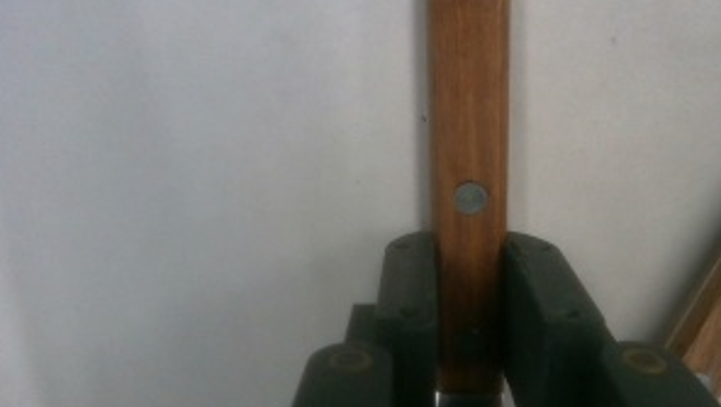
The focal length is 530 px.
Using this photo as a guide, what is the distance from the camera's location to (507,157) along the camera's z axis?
83 millimetres

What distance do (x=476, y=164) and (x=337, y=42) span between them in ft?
0.145

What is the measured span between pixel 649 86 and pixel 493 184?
5.0 centimetres

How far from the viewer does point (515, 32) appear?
0.107 metres

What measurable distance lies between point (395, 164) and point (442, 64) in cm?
2.9

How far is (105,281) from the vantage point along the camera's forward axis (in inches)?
4.50

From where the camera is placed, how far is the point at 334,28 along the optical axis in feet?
0.361

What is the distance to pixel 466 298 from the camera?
3.25 inches

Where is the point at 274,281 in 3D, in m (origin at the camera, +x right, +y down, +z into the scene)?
(-0.017, 0.016, 0.111)

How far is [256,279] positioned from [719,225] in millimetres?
98

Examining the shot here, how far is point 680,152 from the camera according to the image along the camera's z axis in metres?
0.104

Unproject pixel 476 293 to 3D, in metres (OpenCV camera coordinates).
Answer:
(0.019, 0.014, 0.082)

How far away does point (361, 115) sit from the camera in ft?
0.360

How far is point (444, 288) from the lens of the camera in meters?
0.084

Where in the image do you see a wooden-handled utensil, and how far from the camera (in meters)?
(468, 191), 0.083 meters
